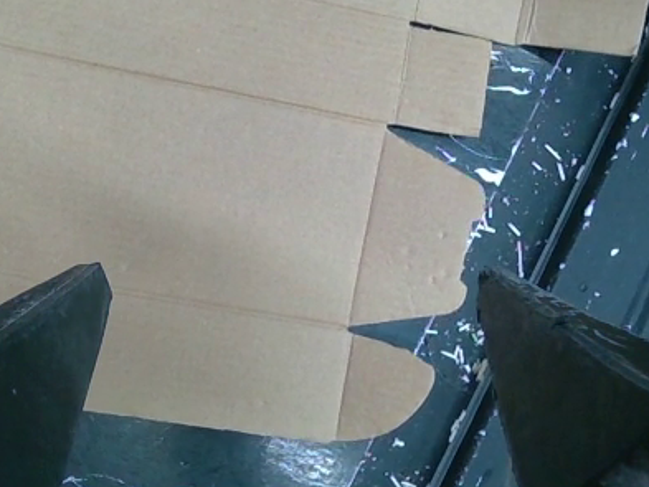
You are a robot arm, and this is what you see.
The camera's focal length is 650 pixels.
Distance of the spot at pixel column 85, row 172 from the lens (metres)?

About 0.264 m

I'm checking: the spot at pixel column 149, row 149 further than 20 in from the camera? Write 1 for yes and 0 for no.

0

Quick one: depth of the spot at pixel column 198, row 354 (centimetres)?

About 27.7 cm

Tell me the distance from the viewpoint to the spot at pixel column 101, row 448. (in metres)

About 0.273 m

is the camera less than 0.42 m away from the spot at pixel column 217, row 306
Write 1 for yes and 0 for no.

1

